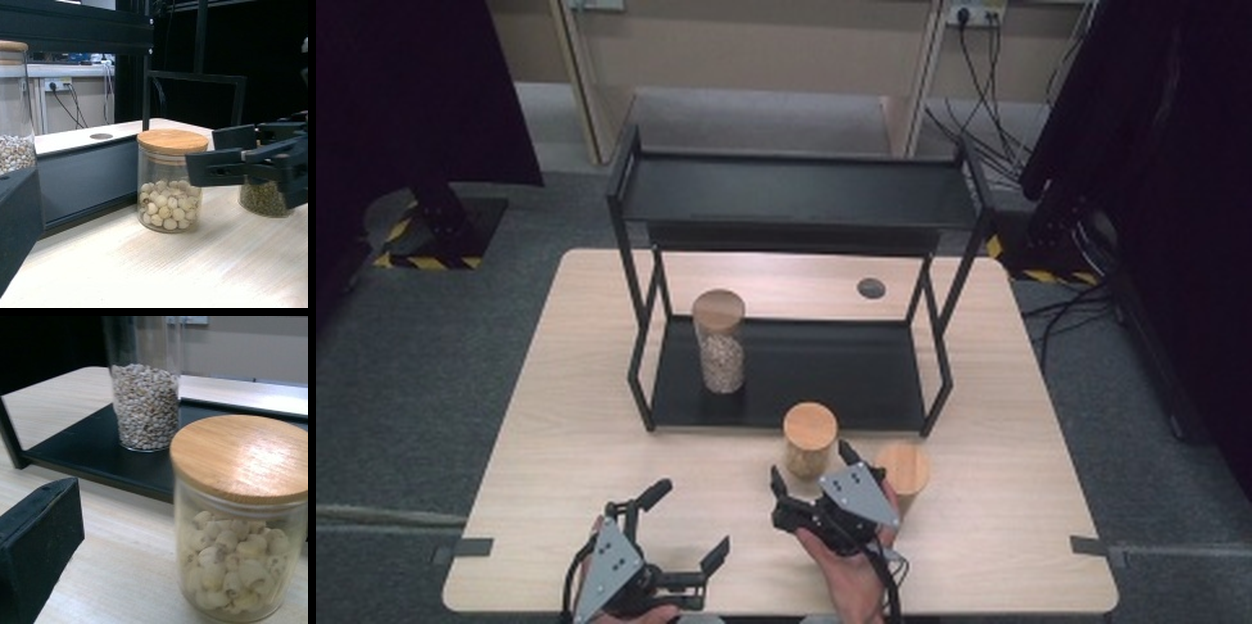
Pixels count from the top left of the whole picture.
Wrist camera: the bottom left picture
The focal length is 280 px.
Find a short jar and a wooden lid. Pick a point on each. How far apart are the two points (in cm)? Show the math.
Short jar: pixel (250, 514), depth: about 11.1 cm
Wooden lid: pixel (252, 454), depth: about 13.0 cm
Offset in the image plane: about 2.5 cm
Depth offset = 13.0 - 11.1 = 1.9 cm
Total distance = sqrt(offset in the image plane^2 + depth offset^2) = sqrt(2.5^2 + 1.9^2) = 3.1 cm
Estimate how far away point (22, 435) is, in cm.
33.3
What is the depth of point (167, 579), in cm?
16.9
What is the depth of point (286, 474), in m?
0.117
